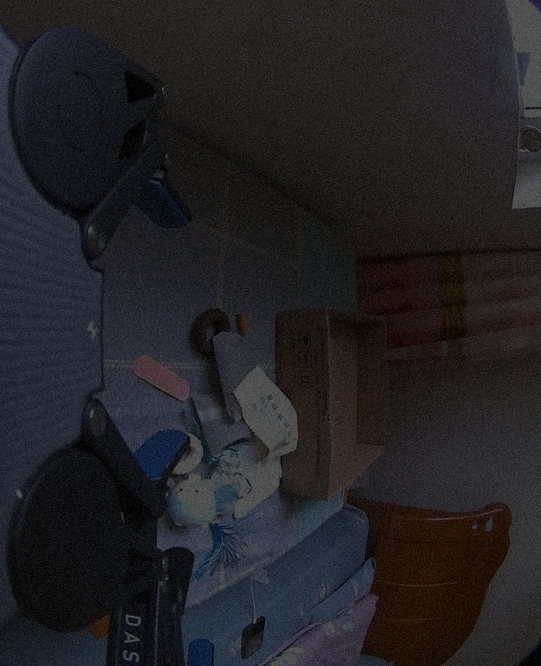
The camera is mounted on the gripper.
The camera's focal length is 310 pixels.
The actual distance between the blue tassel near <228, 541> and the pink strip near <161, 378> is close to 22.8 centimetres.
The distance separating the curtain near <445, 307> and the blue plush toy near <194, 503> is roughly 76.6 centimetres.
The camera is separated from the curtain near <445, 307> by 72.9 centimetres.
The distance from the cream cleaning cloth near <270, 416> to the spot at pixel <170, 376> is 12.6 centimetres.
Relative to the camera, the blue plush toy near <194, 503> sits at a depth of 24.8 centimetres.
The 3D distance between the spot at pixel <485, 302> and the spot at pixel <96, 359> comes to 87.9 centimetres.
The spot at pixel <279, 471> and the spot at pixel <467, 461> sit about 103.8 centimetres from each other.
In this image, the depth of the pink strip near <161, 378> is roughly 27.6 centimetres.
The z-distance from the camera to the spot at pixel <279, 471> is 39.9 centimetres.
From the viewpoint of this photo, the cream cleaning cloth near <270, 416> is 34.4 centimetres away.
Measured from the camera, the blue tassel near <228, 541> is 31.9 centimetres away.
